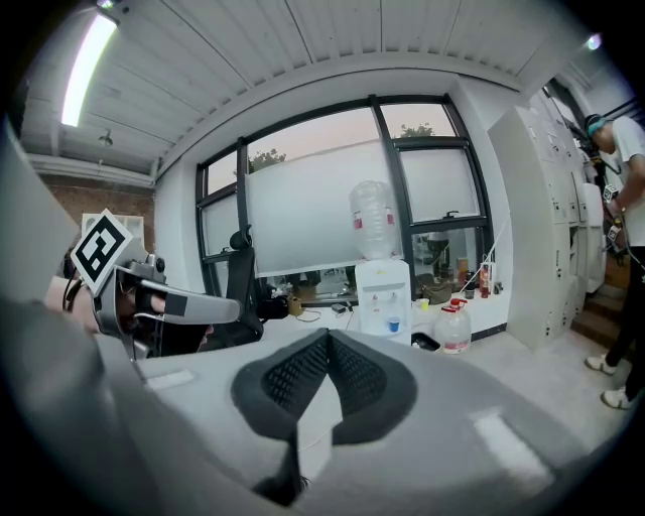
Query: Compare the depth of pixel <212, 266> and pixel <387, 131>; which is closer to the camera?
Result: Pixel <387, 131>
Query: Compute the depth of pixel <203, 313> in camera coordinates.
Result: 0.13 metres
Query: What distance is pixel <340, 305> from the camera at?
Result: 1.40 metres
Query: Hey, which is nearer the camera, pixel <208, 186> or pixel <277, 212>?
Result: Pixel <277, 212>
Query: How far does pixel <418, 323> lie from the point of view of this shot?
Result: 1.06 metres
